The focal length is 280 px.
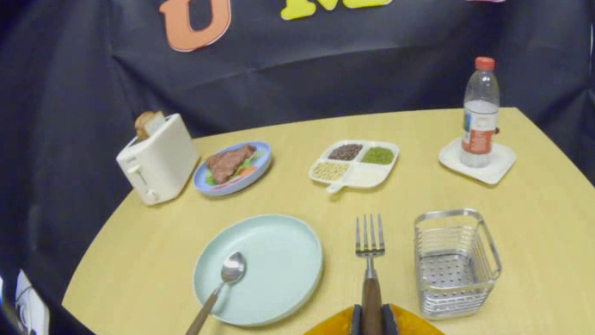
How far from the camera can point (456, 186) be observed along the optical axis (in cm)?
42.5

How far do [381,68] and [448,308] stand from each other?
832 millimetres

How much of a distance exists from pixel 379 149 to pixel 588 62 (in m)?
0.896

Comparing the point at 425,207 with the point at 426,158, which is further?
the point at 426,158

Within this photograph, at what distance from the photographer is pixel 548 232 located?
0.265 m

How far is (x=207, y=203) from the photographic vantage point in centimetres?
58.4

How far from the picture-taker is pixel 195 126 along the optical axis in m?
1.062

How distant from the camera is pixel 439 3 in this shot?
648 millimetres

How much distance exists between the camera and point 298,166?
61.6 centimetres

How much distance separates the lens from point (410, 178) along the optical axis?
1.578ft

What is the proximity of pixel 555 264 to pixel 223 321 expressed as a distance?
466 millimetres

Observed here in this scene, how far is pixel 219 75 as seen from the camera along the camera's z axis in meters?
0.940

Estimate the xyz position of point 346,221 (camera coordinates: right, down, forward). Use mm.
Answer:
(77, 100, 433)

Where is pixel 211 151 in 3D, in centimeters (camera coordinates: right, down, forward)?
(-26.8, -5.6, 81.7)

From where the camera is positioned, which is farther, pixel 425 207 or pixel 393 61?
pixel 393 61

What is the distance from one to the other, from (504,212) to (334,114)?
0.715 metres

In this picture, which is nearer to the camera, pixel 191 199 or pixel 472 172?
pixel 472 172

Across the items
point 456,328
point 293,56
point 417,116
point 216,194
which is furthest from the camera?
point 293,56

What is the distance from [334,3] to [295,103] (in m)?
0.424

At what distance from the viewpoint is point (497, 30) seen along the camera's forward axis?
62.8 centimetres

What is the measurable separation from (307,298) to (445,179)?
338 millimetres

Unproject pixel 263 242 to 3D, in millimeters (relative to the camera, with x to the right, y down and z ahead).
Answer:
(-60, 134, 431)

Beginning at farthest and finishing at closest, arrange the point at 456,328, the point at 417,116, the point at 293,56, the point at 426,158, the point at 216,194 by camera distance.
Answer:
the point at 293,56 → the point at 417,116 → the point at 216,194 → the point at 426,158 → the point at 456,328
